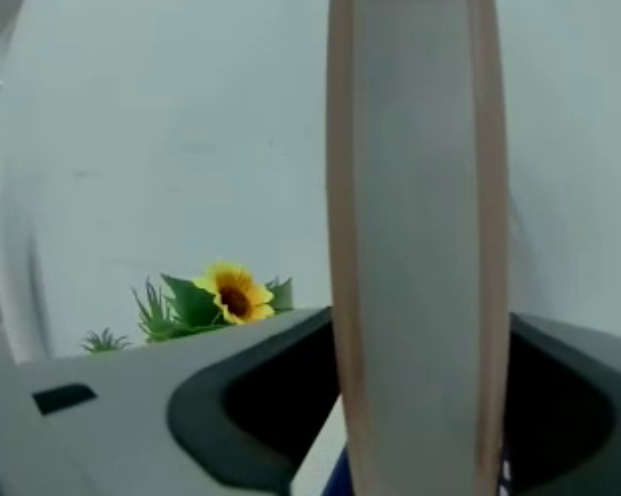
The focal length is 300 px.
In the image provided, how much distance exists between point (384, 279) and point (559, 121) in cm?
29.4

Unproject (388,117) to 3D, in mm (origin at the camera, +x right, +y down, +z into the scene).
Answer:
(17, -31, 66)

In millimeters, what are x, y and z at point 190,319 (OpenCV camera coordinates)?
(-133, 81, 356)

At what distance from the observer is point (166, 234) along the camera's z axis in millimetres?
485

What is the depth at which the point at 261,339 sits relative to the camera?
3.46 inches

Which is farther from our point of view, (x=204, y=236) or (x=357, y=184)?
(x=204, y=236)

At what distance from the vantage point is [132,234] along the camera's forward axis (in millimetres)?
532

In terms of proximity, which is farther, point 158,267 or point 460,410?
point 158,267

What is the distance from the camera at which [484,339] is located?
69mm

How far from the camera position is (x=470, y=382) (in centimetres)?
7.2

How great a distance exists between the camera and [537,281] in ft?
0.851

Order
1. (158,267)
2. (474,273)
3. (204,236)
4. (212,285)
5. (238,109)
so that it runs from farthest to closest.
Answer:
1. (158,267)
2. (204,236)
3. (238,109)
4. (212,285)
5. (474,273)

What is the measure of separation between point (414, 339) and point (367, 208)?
0.035 metres

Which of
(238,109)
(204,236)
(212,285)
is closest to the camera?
(212,285)

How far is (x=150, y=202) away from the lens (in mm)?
496

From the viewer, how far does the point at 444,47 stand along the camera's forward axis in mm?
57

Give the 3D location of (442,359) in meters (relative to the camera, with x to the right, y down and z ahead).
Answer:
(0.031, 0.030, 0.073)

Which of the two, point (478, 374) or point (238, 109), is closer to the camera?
point (478, 374)

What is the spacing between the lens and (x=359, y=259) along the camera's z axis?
0.075 meters

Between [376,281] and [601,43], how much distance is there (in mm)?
364

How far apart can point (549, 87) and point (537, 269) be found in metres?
0.194

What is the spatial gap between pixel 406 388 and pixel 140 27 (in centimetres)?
69.2

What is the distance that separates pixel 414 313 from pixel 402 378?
0.061 feet
